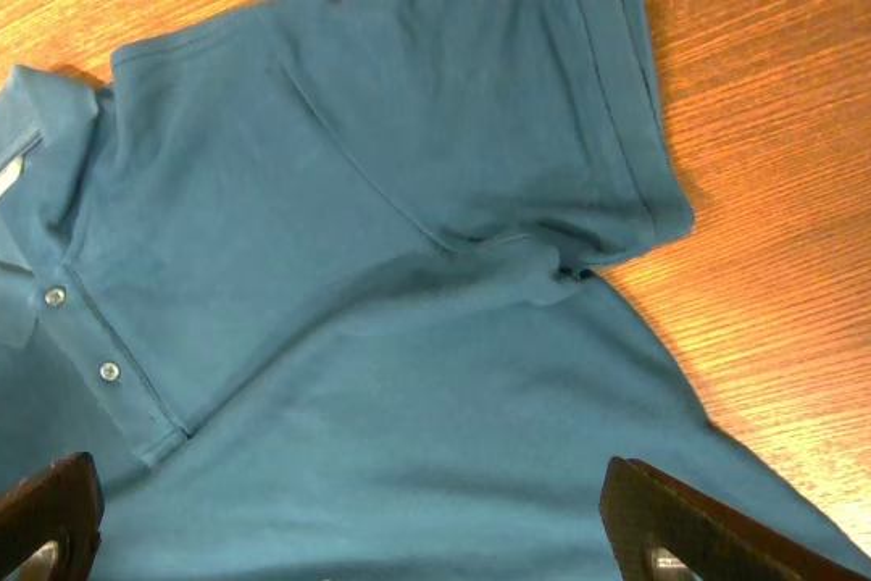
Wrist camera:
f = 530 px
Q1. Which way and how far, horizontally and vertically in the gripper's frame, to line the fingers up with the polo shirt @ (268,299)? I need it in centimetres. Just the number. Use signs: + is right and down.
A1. (-5.8, 6.4)

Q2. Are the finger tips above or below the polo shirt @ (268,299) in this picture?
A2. below

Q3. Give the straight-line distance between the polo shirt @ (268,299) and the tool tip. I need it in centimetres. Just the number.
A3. 22.6

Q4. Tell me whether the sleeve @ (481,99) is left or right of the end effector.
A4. right

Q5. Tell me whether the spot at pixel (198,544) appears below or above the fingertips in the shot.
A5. below

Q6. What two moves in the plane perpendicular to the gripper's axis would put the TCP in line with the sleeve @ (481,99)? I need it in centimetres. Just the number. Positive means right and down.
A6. (6.3, -4.7)

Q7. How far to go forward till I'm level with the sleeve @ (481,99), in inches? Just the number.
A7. 9.0

